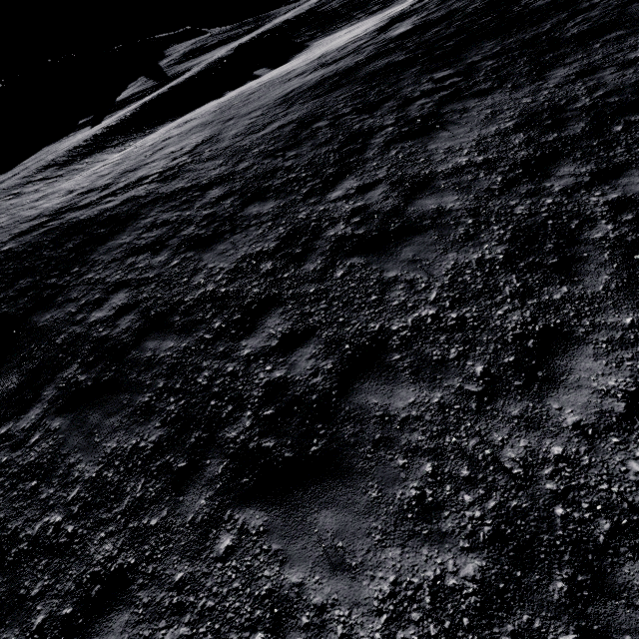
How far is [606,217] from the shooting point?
15.6 feet

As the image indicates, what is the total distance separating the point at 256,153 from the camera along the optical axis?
10195 millimetres

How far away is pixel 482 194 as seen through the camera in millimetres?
5828

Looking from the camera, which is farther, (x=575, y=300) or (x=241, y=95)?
(x=241, y=95)

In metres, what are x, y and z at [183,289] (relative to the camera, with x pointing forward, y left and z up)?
(6.63, 2.83, 0.63)

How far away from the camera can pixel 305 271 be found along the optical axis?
588cm

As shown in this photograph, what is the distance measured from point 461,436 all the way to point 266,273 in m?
4.32

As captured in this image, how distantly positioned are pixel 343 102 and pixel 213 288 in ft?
27.7

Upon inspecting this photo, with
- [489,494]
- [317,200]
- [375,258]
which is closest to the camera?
[489,494]

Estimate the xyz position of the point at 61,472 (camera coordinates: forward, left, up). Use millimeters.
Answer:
(4746, 3834, -2277)

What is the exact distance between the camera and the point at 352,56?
1397 cm

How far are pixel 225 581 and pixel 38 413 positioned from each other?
4.81 metres

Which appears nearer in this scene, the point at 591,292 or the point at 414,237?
the point at 591,292

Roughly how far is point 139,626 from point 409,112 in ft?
37.0

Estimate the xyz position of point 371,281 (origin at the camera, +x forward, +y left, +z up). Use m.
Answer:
(5.26, -0.86, 0.63)

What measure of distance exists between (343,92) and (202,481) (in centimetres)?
1262

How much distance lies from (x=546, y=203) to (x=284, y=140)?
791 centimetres

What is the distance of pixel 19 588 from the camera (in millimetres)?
3920

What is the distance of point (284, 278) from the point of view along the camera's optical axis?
233 inches

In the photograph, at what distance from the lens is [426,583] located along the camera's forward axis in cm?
284

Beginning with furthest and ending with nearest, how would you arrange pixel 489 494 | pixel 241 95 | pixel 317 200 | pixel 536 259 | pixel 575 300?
pixel 241 95 → pixel 317 200 → pixel 536 259 → pixel 575 300 → pixel 489 494

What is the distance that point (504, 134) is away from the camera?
6816mm
